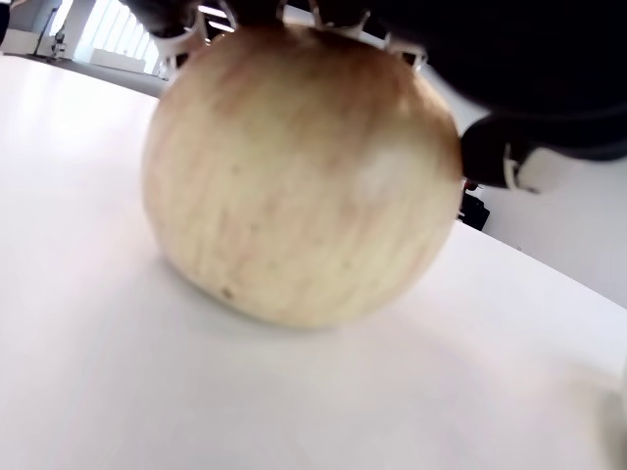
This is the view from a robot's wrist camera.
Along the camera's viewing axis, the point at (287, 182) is 6.8 centimetres out.
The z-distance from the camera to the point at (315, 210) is 6.9 centimetres.
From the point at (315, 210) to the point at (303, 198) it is 0.3 centimetres.
